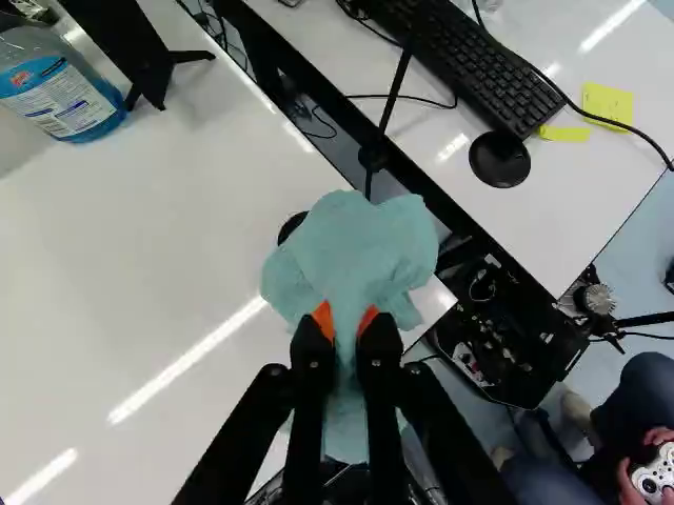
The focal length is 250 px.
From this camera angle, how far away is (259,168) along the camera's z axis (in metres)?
0.352

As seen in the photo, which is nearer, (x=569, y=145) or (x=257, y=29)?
(x=569, y=145)

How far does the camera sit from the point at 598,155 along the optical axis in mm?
361

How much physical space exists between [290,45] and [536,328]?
1.051 metres

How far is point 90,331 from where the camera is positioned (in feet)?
1.010

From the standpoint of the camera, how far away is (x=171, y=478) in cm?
27.8

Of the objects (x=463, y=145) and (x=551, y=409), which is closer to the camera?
(x=463, y=145)

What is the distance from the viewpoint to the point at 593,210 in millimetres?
345

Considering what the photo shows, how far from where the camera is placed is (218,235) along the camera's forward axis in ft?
1.095

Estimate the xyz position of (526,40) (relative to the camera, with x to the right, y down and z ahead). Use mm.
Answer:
(293, -360, 393)

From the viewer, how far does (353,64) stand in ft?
1.241

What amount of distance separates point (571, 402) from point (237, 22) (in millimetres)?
1564

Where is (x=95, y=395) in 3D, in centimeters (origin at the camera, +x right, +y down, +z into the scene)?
(-29.9, 15.9, 29.4)

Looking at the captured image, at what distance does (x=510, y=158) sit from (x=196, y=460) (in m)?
0.552

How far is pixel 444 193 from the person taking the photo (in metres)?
0.345

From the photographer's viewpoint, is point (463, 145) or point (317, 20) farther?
point (317, 20)

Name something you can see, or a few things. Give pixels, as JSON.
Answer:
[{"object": "green towel", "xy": [358, 245]}]

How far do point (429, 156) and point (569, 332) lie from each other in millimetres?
758
